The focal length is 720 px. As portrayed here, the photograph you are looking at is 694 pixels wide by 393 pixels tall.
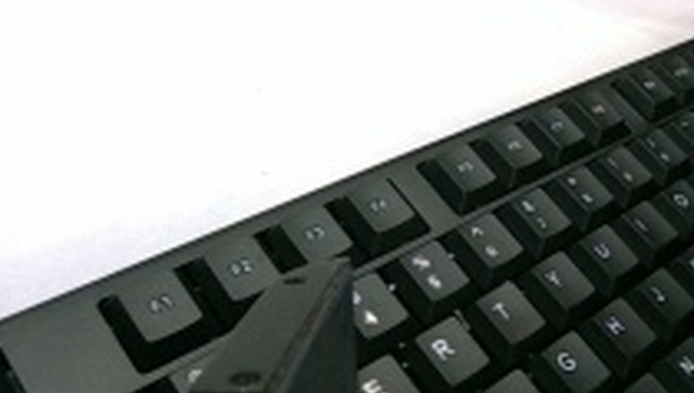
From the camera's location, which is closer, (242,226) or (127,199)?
(242,226)

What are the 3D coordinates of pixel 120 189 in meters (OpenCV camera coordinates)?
(-0.058, -0.001, 0.203)

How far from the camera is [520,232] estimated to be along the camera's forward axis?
187 millimetres

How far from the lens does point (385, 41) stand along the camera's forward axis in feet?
0.858

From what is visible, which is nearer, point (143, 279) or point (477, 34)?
point (143, 279)

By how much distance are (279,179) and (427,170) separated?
0.145 feet

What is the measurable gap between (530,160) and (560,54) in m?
0.093

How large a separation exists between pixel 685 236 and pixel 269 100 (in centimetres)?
13.3

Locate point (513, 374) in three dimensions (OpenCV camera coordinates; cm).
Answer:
(3.8, 4.1, 15.7)

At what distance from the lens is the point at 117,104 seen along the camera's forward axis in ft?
0.731

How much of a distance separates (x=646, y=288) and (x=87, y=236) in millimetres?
143

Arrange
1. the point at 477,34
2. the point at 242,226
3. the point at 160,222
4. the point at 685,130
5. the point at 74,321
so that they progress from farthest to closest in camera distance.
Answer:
the point at 477,34 > the point at 685,130 > the point at 160,222 > the point at 242,226 > the point at 74,321

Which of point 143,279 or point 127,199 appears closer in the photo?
point 143,279

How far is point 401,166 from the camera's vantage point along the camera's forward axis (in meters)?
0.196

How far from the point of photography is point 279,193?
0.688 feet

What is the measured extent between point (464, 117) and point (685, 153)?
0.074 meters

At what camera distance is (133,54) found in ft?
0.777

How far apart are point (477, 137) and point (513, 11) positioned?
0.339ft

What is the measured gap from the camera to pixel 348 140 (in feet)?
0.747

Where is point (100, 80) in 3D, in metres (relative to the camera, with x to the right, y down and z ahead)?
(-0.069, -0.033, 0.228)

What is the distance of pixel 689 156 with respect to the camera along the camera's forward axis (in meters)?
0.216

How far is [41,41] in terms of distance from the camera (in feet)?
0.769

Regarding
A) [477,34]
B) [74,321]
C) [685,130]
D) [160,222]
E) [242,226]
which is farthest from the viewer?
[477,34]
